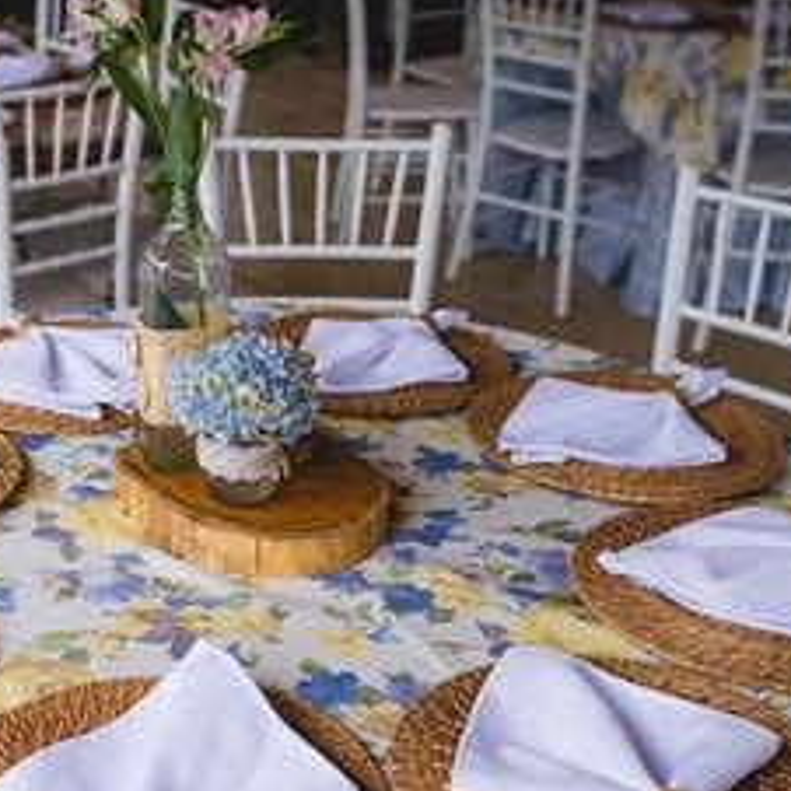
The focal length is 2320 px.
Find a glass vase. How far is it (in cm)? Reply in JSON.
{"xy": [176, 323], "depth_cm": 200.3}
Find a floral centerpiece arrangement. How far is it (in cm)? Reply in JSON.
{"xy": [180, 145], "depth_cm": 190.9}
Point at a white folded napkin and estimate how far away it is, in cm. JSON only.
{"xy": [176, 785], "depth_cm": 164.0}
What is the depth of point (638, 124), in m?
4.115
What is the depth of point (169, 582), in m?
1.897
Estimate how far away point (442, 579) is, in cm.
189.9
